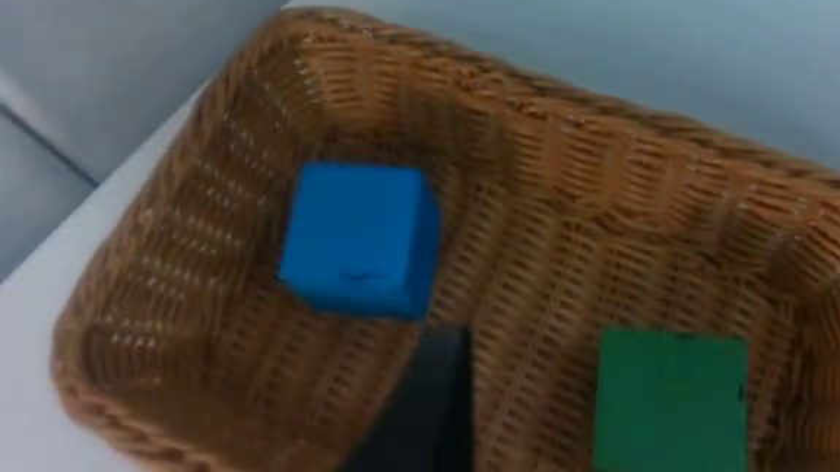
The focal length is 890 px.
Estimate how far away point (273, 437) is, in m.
0.359
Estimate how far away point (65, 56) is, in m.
0.417
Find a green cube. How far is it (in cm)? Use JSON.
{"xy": [671, 404], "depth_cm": 30.6}
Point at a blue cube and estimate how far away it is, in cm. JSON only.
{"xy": [361, 238], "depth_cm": 34.6}
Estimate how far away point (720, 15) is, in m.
0.445
